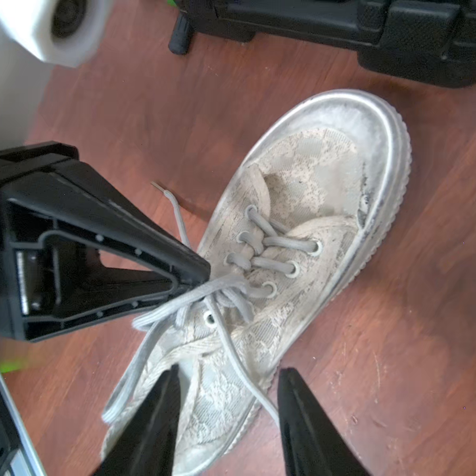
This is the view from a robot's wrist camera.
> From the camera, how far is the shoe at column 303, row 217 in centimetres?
It's 15.2 centimetres away.
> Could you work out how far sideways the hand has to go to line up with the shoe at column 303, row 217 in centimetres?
4.0 centimetres to the right, roughly.
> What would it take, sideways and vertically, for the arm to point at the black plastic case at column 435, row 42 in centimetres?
Just 9.9 centimetres to the right and 10.8 centimetres up.
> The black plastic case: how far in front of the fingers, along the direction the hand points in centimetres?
Roughly 9.4 centimetres.
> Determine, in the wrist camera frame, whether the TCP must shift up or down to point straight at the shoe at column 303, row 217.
Go up to aim at the shoe at column 303, row 217.
